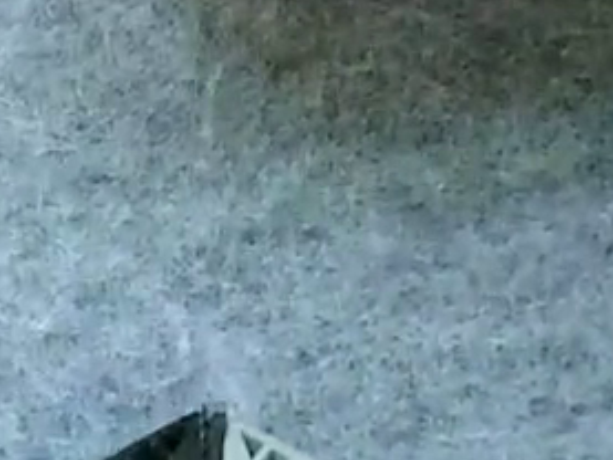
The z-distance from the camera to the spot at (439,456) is 0.132 meters.
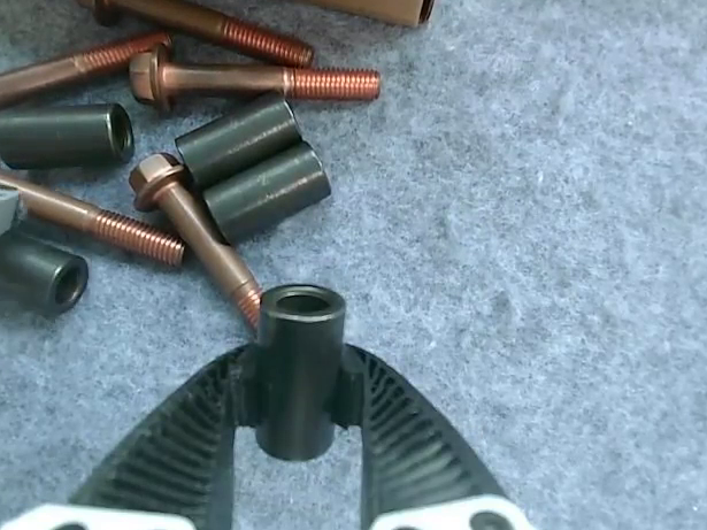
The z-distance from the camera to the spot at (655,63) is 0.166 meters.
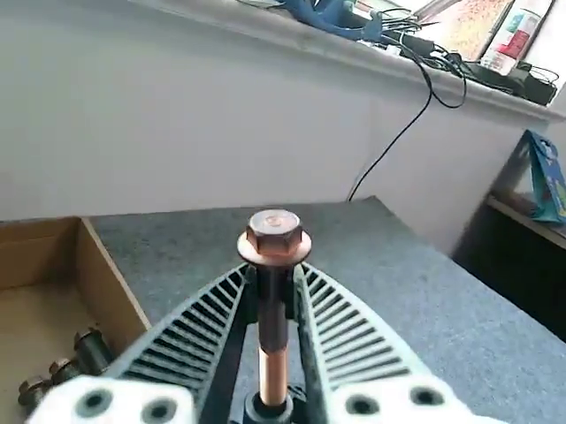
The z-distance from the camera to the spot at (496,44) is 0.781 meters.
